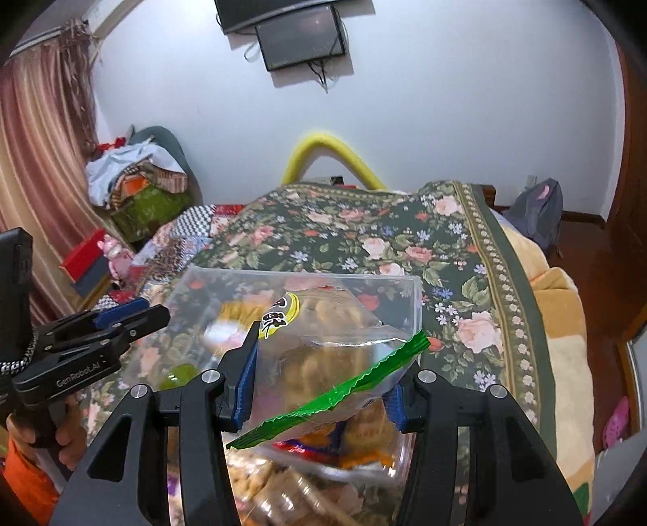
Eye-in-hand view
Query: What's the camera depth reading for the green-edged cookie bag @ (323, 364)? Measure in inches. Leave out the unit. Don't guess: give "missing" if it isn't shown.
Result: 3.7
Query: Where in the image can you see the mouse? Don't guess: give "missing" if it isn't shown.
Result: missing
